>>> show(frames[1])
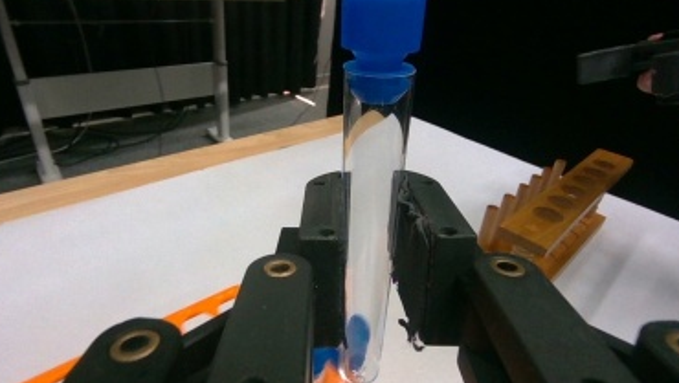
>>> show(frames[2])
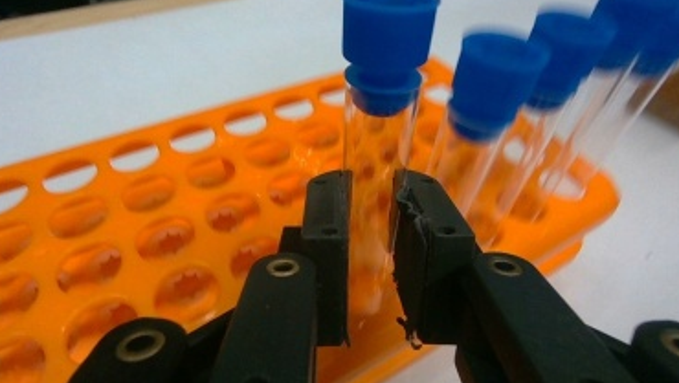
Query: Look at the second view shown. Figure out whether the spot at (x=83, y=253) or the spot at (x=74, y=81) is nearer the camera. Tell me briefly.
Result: Should be the spot at (x=83, y=253).
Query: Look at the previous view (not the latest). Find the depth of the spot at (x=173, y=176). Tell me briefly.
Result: About 49.5 cm from the camera.
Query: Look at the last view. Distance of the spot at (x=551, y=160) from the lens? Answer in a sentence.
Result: That's 12.8 cm.
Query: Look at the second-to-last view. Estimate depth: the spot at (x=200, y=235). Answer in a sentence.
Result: It's roughly 37.3 cm from the lens.
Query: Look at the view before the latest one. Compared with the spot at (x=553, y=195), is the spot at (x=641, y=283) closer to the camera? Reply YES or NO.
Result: NO
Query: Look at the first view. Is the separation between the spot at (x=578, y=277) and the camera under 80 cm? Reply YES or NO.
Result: YES
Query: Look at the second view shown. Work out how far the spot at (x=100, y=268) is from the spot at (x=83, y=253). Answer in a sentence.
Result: My estimate is 0.7 cm.
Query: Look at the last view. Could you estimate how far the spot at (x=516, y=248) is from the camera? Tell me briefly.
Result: About 13.0 cm.
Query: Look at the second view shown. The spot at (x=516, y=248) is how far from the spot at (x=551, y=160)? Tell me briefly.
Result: About 3.0 cm, straight-line.
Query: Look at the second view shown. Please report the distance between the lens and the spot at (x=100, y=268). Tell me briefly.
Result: Close to 12.3 cm.
